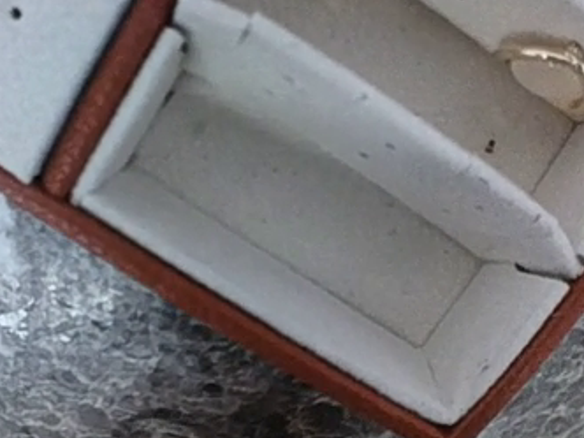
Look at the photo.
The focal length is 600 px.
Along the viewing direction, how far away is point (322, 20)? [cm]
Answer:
7.5 cm.
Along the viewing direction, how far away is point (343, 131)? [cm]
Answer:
6.8 cm.
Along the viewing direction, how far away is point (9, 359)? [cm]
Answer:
9.4 cm.
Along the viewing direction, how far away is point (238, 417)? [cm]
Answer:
9.7 cm.
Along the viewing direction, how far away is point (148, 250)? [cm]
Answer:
6.4 cm.
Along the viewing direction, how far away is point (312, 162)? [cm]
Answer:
8.1 cm.
